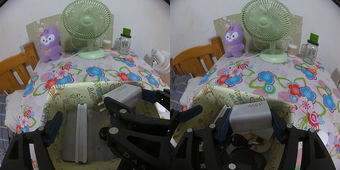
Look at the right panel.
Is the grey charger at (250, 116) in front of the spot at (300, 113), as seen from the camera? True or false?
true
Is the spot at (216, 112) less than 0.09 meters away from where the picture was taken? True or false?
false
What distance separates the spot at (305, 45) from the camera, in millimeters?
~358 millimeters
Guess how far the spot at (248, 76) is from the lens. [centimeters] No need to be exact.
~33 centimeters
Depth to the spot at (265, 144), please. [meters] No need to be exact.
~0.14 meters
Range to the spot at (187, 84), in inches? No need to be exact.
~24 inches
